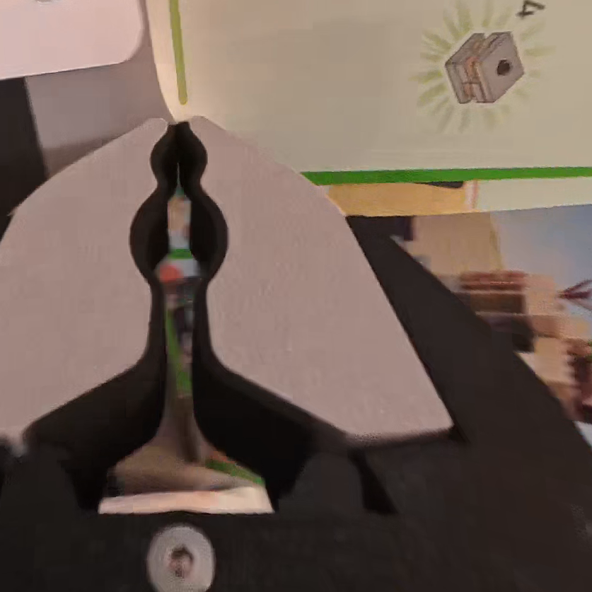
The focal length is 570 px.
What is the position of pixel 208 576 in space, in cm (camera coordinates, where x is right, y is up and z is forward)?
(-0.9, -2.3, 5.6)

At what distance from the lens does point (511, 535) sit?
67 mm

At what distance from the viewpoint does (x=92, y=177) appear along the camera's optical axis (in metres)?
0.10

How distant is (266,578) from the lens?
56 mm

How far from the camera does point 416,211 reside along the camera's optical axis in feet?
0.50

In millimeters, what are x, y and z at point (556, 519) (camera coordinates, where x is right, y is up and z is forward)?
(24, -20, 69)

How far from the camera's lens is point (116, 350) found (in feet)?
0.24

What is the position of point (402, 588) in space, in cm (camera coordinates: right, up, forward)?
(0.7, -2.3, 5.8)

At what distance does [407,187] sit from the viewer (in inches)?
5.81

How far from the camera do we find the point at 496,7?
12.1cm

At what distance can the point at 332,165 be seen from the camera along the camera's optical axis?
5.59 inches

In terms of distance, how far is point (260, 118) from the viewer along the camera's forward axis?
13.3 centimetres
